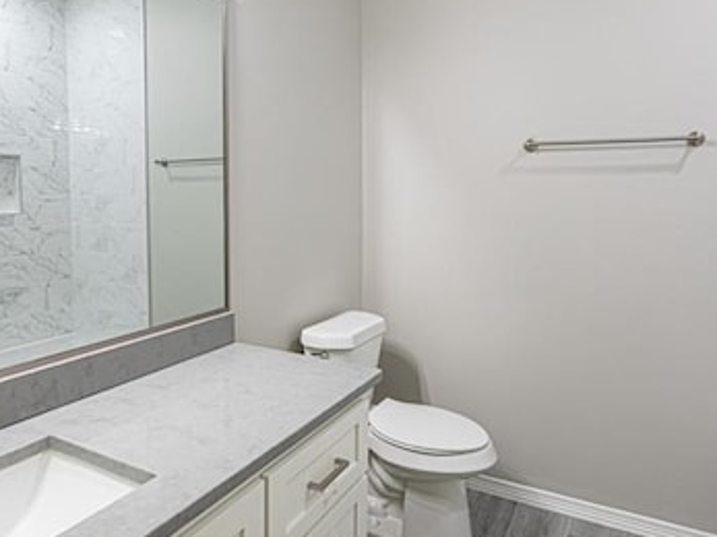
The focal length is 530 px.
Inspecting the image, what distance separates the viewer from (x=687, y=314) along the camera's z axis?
1.97 meters

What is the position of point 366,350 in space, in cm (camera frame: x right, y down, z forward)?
(3, 31, 216)

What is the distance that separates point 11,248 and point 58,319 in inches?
7.7

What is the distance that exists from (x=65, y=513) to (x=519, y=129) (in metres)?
1.94

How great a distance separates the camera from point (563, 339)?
219 cm

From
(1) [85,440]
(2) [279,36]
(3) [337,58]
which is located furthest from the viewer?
(3) [337,58]

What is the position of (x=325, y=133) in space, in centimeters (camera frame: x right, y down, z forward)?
(-14, -58, 218)

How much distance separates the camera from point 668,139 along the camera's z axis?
1.89m

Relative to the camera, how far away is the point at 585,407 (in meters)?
2.18

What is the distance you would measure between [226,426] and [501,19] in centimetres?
189

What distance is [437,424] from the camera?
2.03 metres

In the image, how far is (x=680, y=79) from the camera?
1.86m

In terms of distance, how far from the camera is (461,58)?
222 centimetres

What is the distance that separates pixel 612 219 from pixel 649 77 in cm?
54

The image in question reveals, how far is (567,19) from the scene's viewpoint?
2.01m

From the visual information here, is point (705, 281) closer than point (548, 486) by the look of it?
Yes

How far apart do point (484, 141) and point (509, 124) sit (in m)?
0.12

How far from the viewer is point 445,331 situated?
95.4 inches

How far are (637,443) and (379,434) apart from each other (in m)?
0.99

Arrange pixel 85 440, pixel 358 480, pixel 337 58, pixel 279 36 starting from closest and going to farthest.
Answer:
1. pixel 85 440
2. pixel 358 480
3. pixel 279 36
4. pixel 337 58

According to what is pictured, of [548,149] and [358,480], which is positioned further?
[548,149]

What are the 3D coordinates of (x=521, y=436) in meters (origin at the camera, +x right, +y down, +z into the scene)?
(0.68, 0.69, 2.32)
